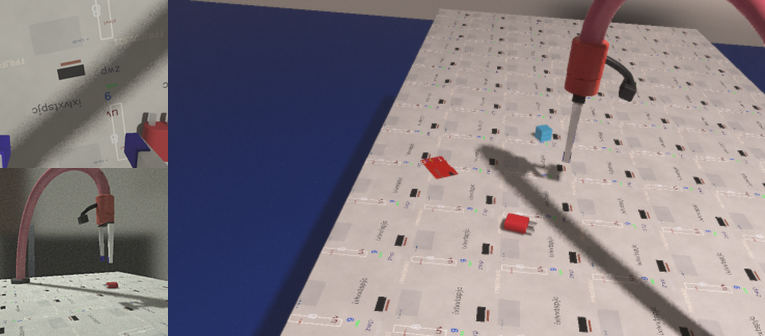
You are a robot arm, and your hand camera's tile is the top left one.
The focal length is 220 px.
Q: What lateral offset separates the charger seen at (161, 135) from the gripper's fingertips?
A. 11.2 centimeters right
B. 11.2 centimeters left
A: A
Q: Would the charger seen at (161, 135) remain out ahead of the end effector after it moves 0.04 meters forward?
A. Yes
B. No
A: A
